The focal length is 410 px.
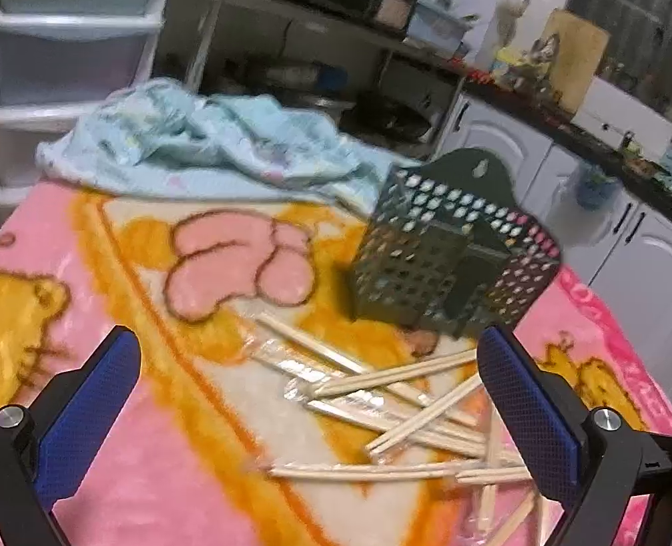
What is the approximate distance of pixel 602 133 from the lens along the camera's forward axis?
1.60 metres

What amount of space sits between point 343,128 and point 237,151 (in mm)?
931

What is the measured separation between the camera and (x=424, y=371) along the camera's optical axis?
323mm

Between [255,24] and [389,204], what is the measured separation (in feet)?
3.37

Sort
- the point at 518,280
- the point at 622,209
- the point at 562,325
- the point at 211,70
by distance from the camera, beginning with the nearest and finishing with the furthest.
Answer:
the point at 518,280 < the point at 562,325 < the point at 211,70 < the point at 622,209

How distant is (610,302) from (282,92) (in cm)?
138.6

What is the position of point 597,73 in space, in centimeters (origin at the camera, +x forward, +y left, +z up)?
(154.9, -132.0, 91.6)

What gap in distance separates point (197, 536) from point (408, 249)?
0.811 ft

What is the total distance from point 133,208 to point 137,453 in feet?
0.81

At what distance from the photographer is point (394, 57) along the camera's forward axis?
5.182 feet

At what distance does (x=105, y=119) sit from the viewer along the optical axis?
0.43 metres

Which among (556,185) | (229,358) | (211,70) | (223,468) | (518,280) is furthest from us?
(556,185)

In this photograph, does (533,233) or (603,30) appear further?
(603,30)

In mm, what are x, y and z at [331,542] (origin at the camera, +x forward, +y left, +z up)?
(196, -1, -152)

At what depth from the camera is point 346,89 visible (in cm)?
154.3

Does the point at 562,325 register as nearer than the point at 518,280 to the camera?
No

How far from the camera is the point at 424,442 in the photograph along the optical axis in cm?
27.1

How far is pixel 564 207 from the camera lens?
1.36m

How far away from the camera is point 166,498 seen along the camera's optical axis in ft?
0.59

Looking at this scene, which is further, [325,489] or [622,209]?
[622,209]

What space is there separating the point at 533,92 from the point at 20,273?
2.00 m

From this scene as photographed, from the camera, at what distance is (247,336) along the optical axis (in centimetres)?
29.8

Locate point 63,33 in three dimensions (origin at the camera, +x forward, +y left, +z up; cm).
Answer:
(43.9, 40.8, 35.1)
